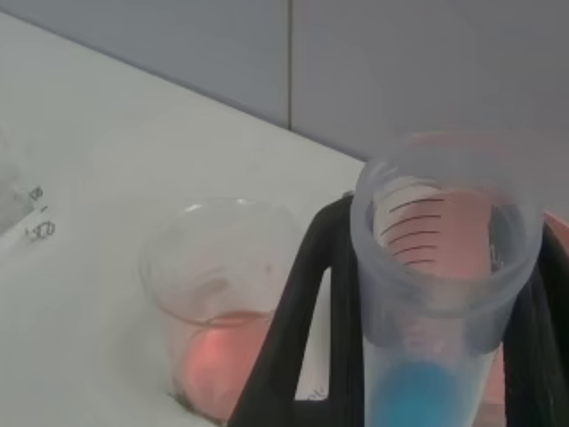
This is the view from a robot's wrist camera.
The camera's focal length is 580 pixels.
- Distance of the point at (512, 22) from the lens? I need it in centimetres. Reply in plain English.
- Around 34.8 centimetres.
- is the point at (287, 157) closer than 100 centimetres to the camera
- yep
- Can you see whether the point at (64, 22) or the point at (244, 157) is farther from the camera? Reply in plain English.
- The point at (64, 22).
